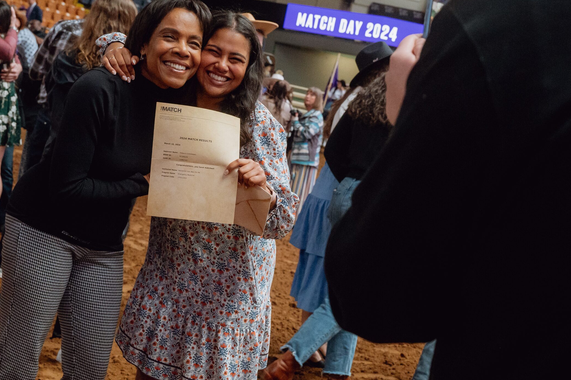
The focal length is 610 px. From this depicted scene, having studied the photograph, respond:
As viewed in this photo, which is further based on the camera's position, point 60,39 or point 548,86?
point 60,39

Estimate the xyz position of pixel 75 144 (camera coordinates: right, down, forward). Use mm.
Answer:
(-660, -142, 1929)

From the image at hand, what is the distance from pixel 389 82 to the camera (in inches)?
35.1

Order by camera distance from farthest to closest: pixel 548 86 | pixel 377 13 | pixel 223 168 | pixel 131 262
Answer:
1. pixel 377 13
2. pixel 131 262
3. pixel 223 168
4. pixel 548 86

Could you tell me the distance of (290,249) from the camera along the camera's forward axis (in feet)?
24.2

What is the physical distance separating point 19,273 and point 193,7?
3.55 ft

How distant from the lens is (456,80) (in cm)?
66

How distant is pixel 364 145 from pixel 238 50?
49.1 inches

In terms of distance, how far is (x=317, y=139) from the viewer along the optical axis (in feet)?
25.4

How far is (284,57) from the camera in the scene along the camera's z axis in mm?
22696

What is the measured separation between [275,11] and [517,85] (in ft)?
69.7

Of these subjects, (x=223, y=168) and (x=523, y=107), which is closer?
(x=523, y=107)

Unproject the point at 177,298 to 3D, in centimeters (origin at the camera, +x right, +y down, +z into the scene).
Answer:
(-38, 38, 213)

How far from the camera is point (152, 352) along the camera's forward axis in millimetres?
2119

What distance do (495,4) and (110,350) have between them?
189 centimetres

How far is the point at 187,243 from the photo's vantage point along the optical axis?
2.13m

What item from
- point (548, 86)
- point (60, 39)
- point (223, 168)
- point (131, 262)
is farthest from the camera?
point (131, 262)

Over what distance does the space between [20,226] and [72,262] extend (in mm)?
207

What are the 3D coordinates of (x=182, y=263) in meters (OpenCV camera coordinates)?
(-0.36, 0.26, 2.13)

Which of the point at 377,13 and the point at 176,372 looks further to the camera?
the point at 377,13

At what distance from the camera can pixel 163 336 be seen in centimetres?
212

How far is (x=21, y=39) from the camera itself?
19.3ft

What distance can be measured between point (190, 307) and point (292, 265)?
4.53 m
